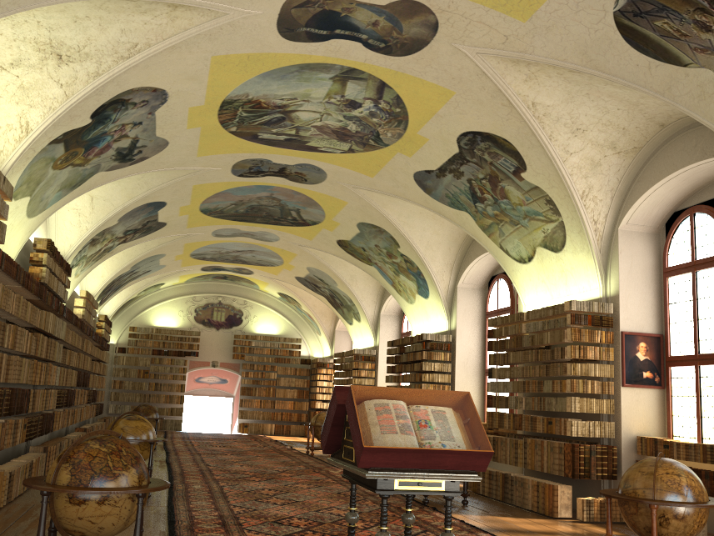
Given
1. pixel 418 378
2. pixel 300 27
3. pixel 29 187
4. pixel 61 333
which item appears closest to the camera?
pixel 300 27

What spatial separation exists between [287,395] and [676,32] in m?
29.7

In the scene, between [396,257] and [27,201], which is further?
[396,257]

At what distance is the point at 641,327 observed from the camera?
45.1 ft

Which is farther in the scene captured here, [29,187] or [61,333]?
[61,333]

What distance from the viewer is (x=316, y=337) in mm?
38243

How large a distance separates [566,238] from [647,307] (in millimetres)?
1980

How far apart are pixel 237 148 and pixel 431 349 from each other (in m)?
8.30

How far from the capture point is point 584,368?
13327mm

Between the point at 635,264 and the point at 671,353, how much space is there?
5.65 ft

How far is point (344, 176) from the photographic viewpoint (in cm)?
1846

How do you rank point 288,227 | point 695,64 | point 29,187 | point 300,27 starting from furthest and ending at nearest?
point 288,227, point 29,187, point 300,27, point 695,64

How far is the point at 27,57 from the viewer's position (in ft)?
35.1

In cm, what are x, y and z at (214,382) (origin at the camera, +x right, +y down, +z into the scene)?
(-743, 595, 3831)

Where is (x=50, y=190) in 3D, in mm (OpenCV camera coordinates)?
(-5857, -1480, 13960)

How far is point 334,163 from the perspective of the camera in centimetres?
1775

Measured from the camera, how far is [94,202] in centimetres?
1851

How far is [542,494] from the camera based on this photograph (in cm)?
1320

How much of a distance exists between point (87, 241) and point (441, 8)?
491 inches

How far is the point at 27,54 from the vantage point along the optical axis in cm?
1066

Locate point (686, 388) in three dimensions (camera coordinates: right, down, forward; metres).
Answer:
(5.76, 2.12, 13.09)

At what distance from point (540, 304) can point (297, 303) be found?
21.3 meters

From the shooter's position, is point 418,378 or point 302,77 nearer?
point 302,77
